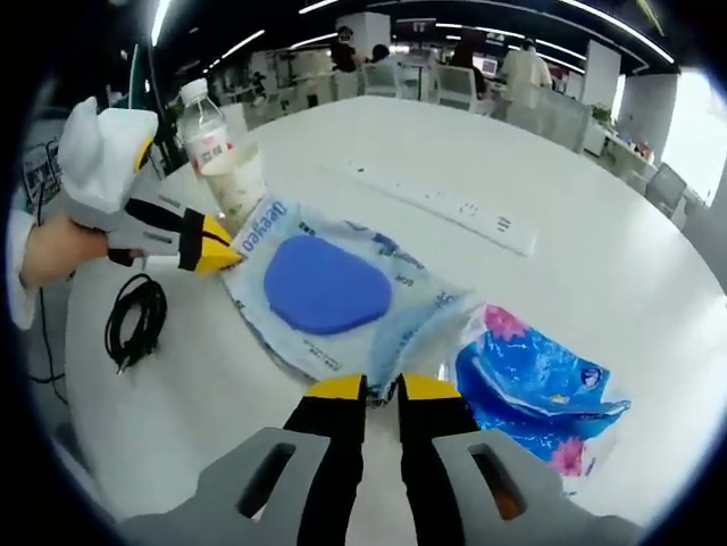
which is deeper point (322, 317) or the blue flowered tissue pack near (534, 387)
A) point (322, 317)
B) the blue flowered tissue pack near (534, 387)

A

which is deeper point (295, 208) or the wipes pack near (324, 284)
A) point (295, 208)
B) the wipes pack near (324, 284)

A

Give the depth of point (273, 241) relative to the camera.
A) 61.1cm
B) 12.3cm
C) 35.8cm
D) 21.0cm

D

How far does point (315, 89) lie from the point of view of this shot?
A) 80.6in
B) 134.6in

B

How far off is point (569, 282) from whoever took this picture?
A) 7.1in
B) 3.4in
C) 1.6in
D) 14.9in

A

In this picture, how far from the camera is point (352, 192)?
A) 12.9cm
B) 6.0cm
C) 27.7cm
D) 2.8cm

C

